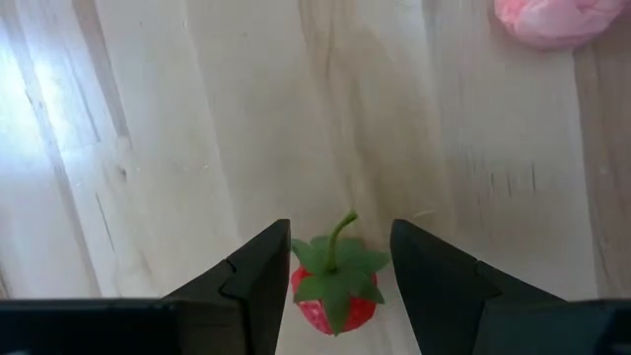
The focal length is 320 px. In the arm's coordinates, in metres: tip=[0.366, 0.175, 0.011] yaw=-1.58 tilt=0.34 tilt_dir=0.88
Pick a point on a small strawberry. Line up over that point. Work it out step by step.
Small strawberry: pixel (338, 296)
Where the gripper would land: (356, 220)
Error right in the picture ≈ -0.004 m
Error up in the picture ≈ -0.024 m
Picture right, in the arm's axes = (cos(yaw), sin(yaw)) = (cos(-1.58), sin(-1.58)) = (-0.009, -1.000)
Picture up, in the arm's axes = (-sin(yaw), cos(yaw)) = (1.000, -0.009)
Move = error right · picture right + error up · picture up = -0.004 · (-0.009, -1.000) + (-0.024) · (1.000, -0.009) = (-0.024, 0.004) m
Goal = tip + move = (0.366, 0.175) + (-0.024, 0.004) = (0.342, 0.179) m
Length of the move = √((-0.024)² + 0.004²) = 0.024 m
Already lined up (within 0.02 m)? 0.024 ≥ 0.02, so no
